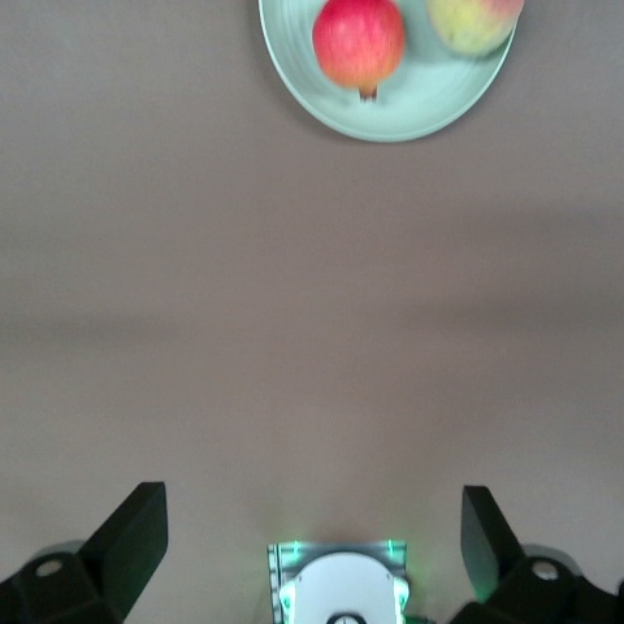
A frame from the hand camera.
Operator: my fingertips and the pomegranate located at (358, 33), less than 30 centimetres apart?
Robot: no
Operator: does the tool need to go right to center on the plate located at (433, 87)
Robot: yes
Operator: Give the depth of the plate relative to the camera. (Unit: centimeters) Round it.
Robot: 47 centimetres
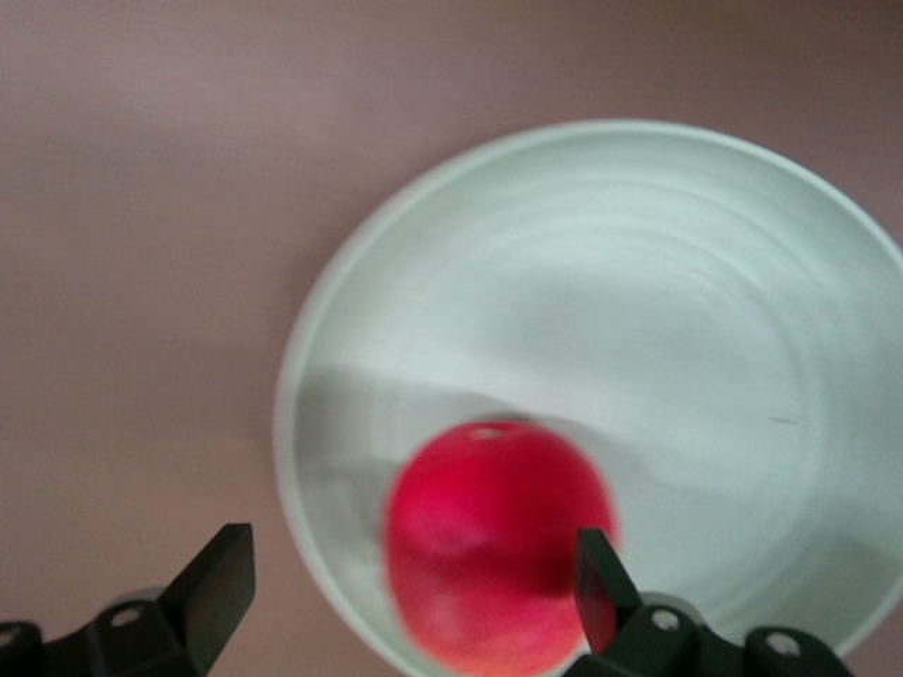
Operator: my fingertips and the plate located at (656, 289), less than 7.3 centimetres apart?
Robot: no
